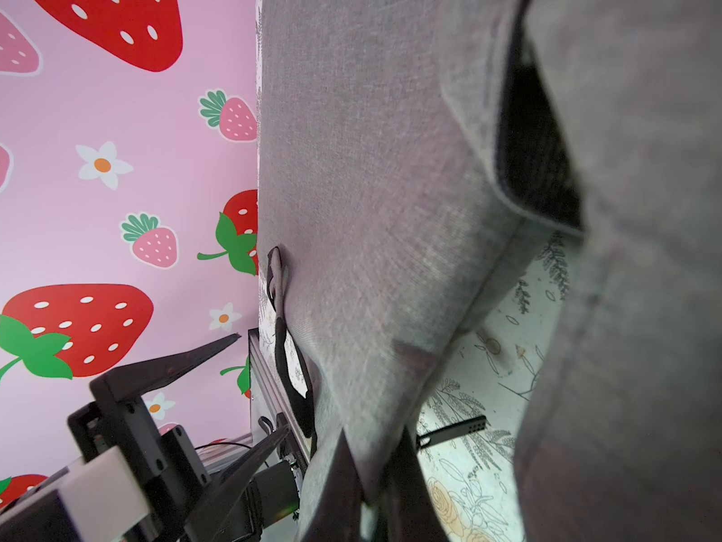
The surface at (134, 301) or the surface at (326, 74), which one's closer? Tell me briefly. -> It looks like the surface at (326, 74) is nearer.
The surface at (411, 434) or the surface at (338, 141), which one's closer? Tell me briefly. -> It looks like the surface at (411, 434) is nearer.
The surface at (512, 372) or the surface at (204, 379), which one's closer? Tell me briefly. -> It looks like the surface at (512, 372) is nearer.
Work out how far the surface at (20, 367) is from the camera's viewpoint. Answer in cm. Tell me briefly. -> Depth: 49.8 cm.
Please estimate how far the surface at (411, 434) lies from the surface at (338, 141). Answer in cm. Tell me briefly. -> Roughly 11.5 cm in a straight line.
